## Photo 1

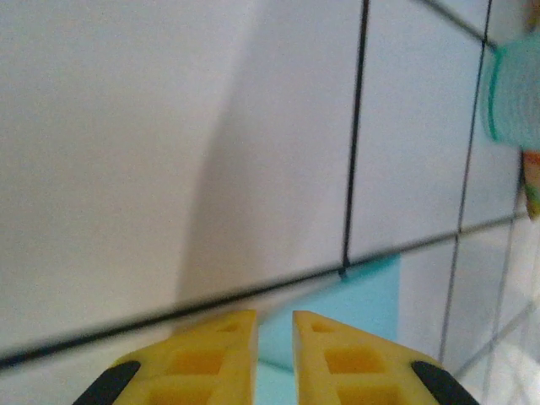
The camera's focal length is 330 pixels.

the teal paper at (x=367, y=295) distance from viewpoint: 0.132 meters
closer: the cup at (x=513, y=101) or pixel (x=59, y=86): pixel (x=59, y=86)
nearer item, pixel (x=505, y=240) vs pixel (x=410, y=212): pixel (x=410, y=212)
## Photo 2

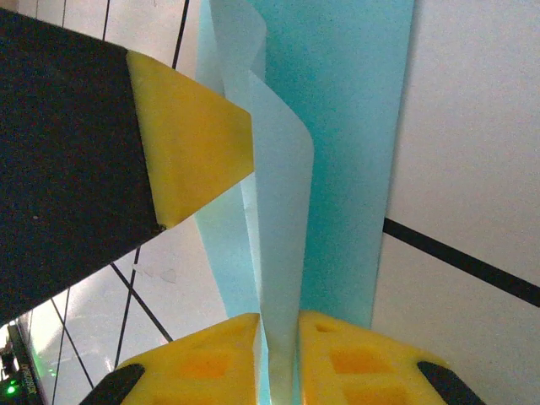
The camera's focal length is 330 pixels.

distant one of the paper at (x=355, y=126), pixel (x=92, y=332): pixel (x=92, y=332)
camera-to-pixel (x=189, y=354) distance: 0.070 meters
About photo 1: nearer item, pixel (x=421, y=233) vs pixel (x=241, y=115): pixel (x=241, y=115)
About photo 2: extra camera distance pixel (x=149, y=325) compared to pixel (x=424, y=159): 0.098 meters
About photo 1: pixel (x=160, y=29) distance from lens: 0.068 meters
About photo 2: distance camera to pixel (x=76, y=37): 0.059 meters
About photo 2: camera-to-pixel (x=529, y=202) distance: 0.070 meters
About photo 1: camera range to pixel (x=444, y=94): 0.148 meters
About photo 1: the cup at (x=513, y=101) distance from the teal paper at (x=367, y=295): 0.124 meters
